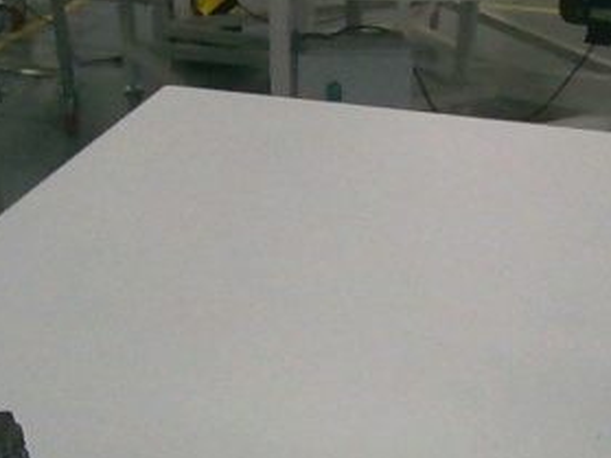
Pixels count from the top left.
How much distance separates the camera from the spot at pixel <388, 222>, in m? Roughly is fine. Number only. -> 0.69
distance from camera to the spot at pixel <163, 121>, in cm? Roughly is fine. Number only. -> 86
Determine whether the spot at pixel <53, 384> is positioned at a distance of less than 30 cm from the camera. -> No.
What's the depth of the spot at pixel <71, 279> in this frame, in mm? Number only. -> 619
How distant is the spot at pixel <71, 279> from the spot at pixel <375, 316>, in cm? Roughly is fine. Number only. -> 21
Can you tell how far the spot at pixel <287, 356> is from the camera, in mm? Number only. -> 544
